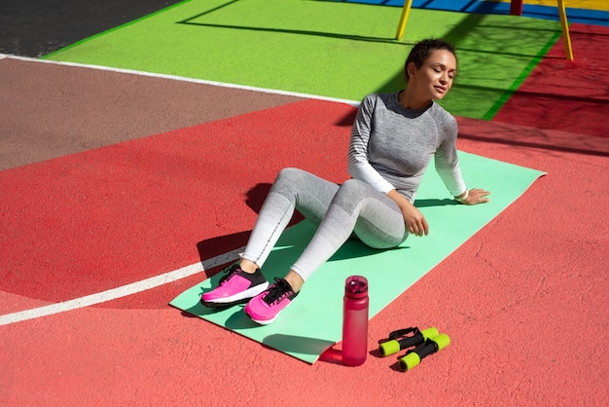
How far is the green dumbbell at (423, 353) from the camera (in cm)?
421.5
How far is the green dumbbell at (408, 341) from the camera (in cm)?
428.1
